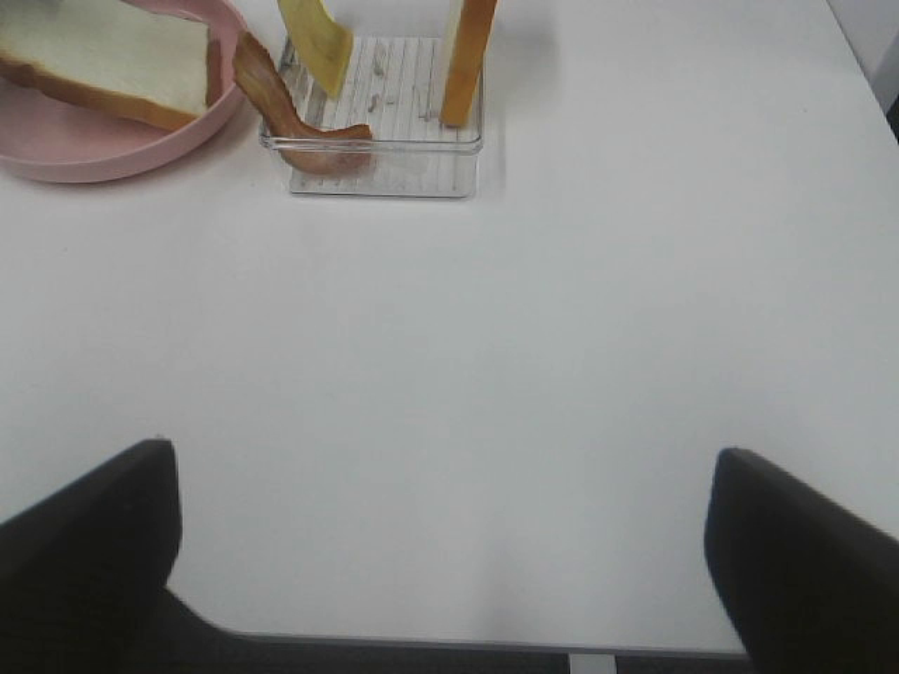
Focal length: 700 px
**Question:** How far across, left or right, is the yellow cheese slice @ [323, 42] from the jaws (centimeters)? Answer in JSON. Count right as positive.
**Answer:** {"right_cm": -8.0}

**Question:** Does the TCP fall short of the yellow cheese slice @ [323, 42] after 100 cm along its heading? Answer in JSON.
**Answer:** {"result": false}

